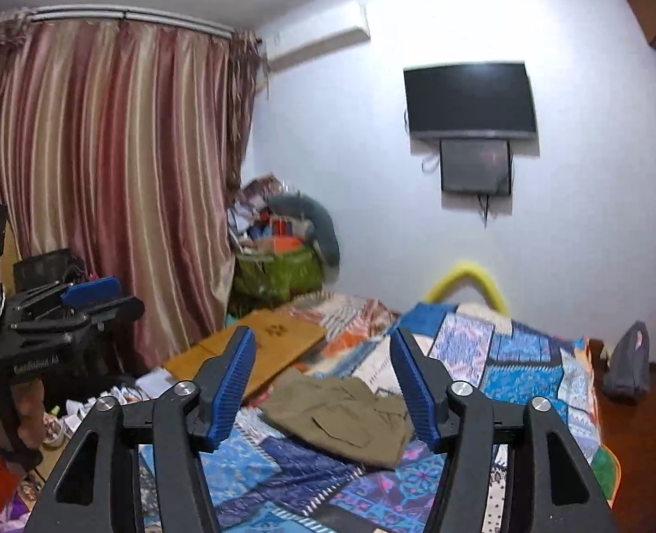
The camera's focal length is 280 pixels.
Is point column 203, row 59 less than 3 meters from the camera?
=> yep
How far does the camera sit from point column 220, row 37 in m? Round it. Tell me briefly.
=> Looks like 1.7 meters.
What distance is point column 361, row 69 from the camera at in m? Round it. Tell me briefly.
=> About 1.5 meters from the camera.
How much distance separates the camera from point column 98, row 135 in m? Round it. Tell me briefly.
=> It's 1.1 meters away.
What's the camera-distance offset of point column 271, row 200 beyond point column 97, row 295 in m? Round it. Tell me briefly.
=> Depth difference is 1.8 meters.
